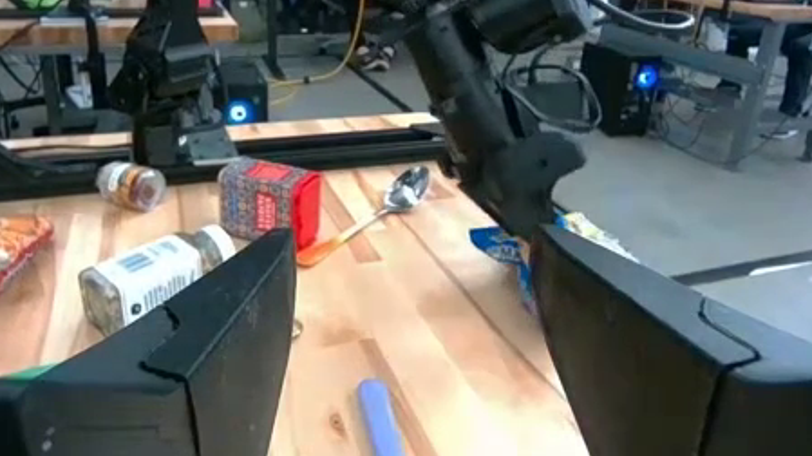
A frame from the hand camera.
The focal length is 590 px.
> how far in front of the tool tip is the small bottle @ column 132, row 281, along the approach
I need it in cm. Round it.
That'd be 25 centimetres.
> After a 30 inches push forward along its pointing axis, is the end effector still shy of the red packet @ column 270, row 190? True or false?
false
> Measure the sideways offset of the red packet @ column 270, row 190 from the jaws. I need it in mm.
That's 98 millimetres left.
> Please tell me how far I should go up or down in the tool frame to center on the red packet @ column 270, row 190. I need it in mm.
The TCP, moving up or down in the gripper's frame to center on the red packet @ column 270, row 190, needs to go 150 millimetres down.
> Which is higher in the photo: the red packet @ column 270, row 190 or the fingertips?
In the photo, the red packet @ column 270, row 190 appears higher than the fingertips.
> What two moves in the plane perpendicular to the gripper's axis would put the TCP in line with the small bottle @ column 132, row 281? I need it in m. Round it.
The sideways and vertical offset from the gripper's axis to the small bottle @ column 132, row 281 is 0.18 metres left and 0.17 metres down.
